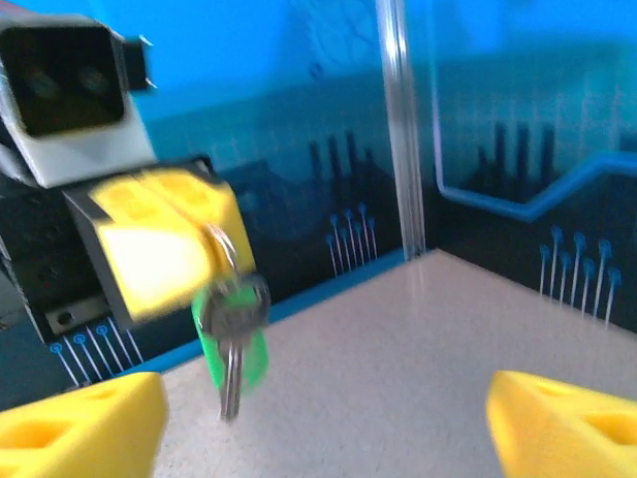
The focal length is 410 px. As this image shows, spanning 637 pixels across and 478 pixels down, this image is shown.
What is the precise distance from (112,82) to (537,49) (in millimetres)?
613

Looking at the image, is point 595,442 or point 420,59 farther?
point 420,59

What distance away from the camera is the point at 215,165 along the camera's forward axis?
714 mm

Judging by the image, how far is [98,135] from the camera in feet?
0.604

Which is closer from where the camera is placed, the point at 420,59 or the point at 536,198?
the point at 536,198

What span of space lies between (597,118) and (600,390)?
358 millimetres

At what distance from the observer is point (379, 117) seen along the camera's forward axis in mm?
849

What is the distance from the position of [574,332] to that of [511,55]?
0.436 meters

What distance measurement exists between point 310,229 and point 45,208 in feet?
2.268

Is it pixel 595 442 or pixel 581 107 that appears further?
pixel 581 107

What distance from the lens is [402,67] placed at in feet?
2.658

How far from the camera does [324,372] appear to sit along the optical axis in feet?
2.074

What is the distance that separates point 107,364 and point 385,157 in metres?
0.685

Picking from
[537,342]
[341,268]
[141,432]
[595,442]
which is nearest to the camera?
[595,442]

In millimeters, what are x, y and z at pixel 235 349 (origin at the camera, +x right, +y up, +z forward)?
(-28, -38, 137)

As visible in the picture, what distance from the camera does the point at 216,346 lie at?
5.29 inches

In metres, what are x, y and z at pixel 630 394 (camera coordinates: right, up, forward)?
(0.389, -0.194, 0.496)

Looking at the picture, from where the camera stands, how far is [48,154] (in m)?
0.174

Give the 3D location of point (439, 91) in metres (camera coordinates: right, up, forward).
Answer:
(0.230, 0.281, 0.769)

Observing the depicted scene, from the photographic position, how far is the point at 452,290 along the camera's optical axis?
0.767m

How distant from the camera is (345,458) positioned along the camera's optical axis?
490 mm

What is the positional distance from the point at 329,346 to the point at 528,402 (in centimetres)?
63.0

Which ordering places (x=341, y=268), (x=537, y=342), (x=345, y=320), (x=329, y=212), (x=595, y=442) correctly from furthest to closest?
(x=341, y=268)
(x=329, y=212)
(x=345, y=320)
(x=537, y=342)
(x=595, y=442)
